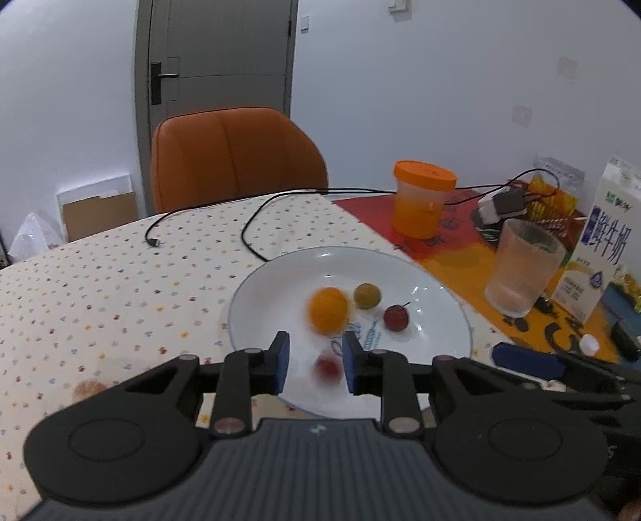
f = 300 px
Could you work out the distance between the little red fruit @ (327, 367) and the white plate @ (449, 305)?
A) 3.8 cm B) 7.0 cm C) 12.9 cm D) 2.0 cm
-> C
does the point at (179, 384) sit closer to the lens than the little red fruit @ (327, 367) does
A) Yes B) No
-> A
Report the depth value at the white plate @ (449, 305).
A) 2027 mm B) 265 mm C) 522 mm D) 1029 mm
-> B
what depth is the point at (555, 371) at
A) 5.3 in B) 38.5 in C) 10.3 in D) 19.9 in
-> A
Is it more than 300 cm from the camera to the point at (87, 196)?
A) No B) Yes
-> A
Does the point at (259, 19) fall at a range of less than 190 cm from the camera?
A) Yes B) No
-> A
